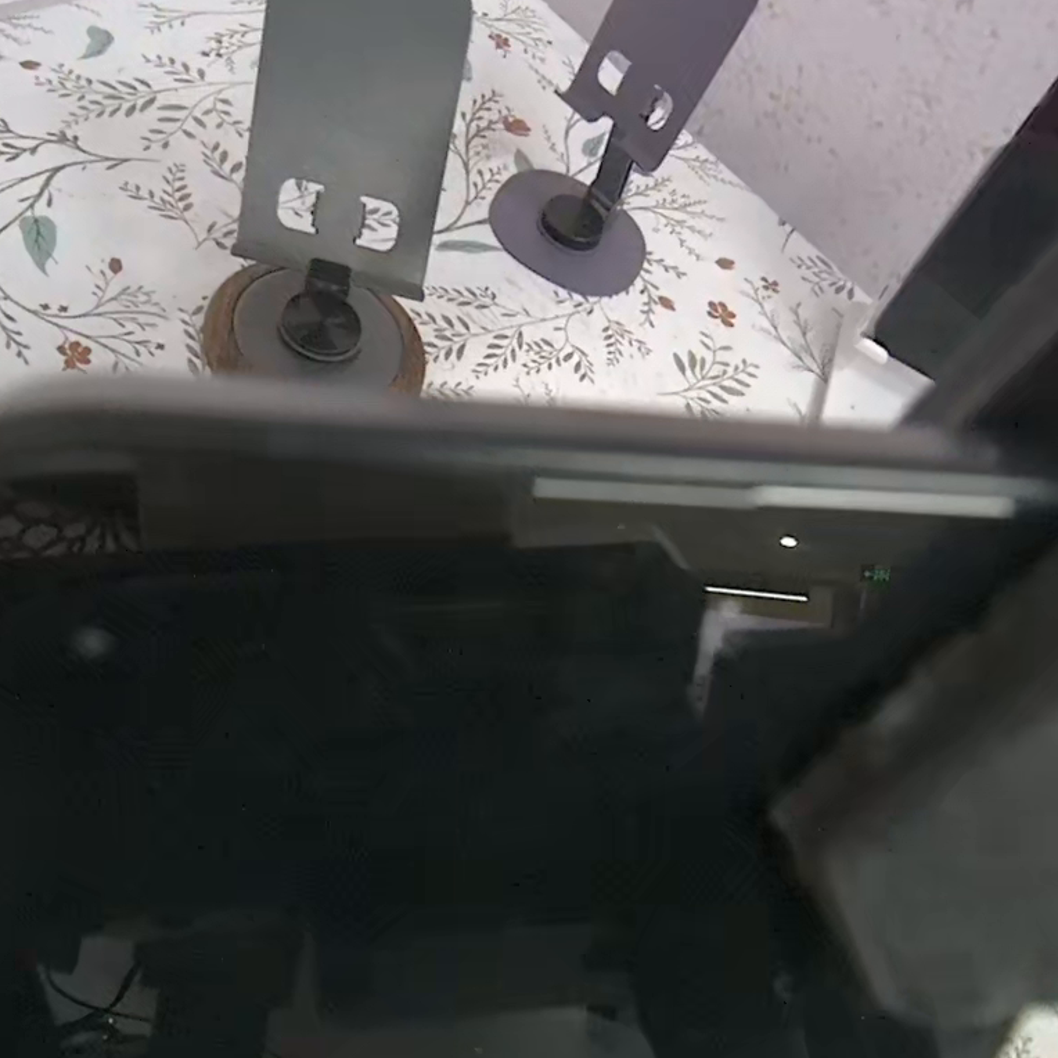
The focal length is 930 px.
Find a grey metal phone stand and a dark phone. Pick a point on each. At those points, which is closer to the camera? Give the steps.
Grey metal phone stand: at (369, 17), depth ≈ 30.8 cm
Dark phone: at (1043, 172), depth ≈ 37.9 cm
Comparison: 30.8 < 37.9
Closer: grey metal phone stand
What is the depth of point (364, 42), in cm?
31.1
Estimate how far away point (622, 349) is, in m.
0.448
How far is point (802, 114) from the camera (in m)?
0.563
